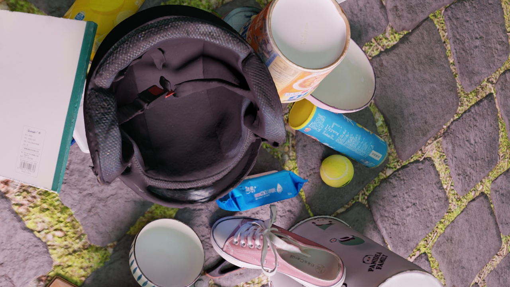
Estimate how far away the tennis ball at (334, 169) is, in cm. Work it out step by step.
Edge pixels: (319, 171), (354, 171)
True size parallel to the image plane ≈ 6.8 cm
Size in the image = 354 - 319 = 35 px
Focal length ≈ 370 px
Depth = focal length × true size / size in the image = 370 × 6.8 / 35 = 71.9 cm
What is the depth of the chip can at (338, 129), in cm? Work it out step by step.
Edge pixels: (291, 107), (386, 157)
True size parallel to the image plane ≈ 20.9 cm
Size in the image = √((386 - 291)² + (157 - 107)²) = 107 px
Depth = focal length × true size / size in the image = 370 × 20.9 / 107 = 72.3 cm
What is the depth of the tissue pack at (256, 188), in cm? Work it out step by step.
Edge pixels: (217, 204), (306, 179)
True size parallel to the image plane ≈ 16.1 cm
Size in the image = √((306 - 217)² + (204 - 179)²) = 92 px
Depth = focal length × true size / size in the image = 370 × 16.1 / 92 = 64.8 cm
